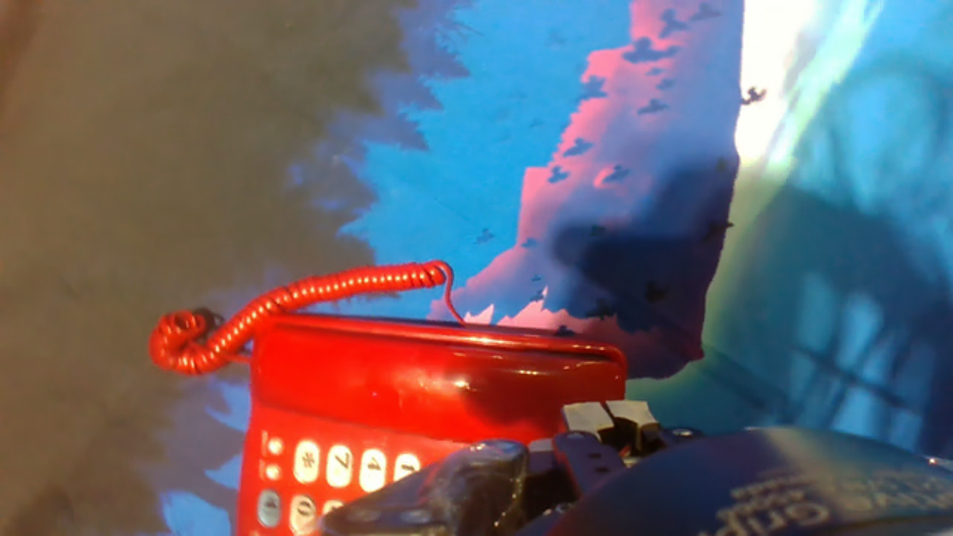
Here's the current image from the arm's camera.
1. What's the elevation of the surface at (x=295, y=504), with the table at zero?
Approximately 0.031 m.
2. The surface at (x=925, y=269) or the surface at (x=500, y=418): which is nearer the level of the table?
The surface at (x=925, y=269).
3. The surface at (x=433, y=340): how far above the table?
Approximately 0.043 m.
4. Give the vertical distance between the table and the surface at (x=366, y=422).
Approximately 0.040 m.
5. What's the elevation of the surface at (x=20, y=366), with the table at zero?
Approximately 0.000 m.
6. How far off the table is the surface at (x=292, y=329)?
Approximately 0.026 m.
